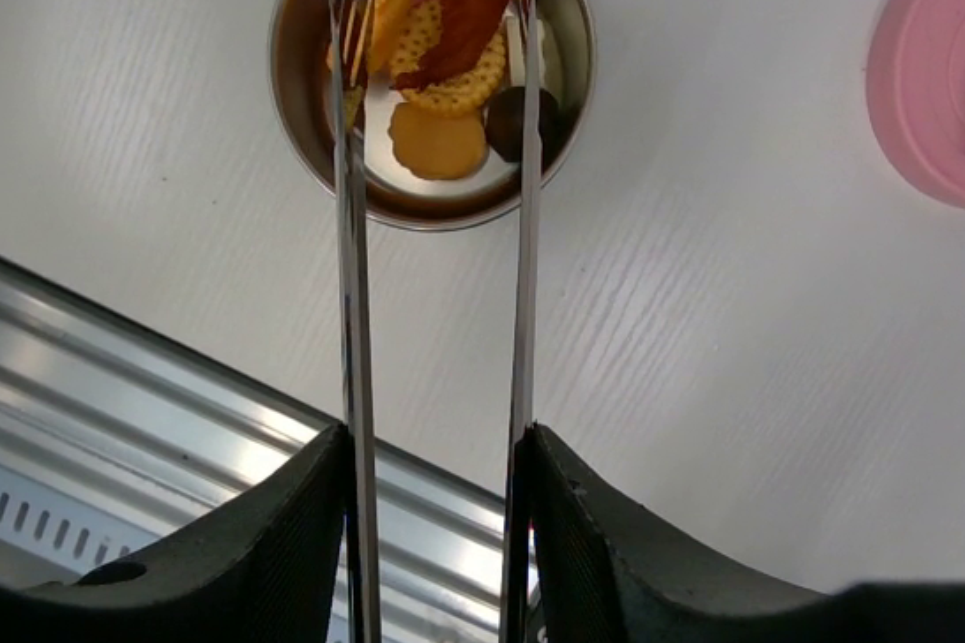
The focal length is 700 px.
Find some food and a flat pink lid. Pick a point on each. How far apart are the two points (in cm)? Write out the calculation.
Food: at (439, 140), depth ≈ 29.0 cm
Flat pink lid: at (957, 78), depth ≈ 28.6 cm
Offset across the image ≈ 21.8 cm
Depth offset = 29.0 − 28.6 = 0.4 cm
Distance = √(offset across the image² + depth offset²) = √(21.8² + 0.4²) = 21.8 cm
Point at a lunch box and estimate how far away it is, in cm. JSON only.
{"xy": [417, 214], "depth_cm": 29.9}
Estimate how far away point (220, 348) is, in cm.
33.6
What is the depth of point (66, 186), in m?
0.323
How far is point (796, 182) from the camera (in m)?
0.310
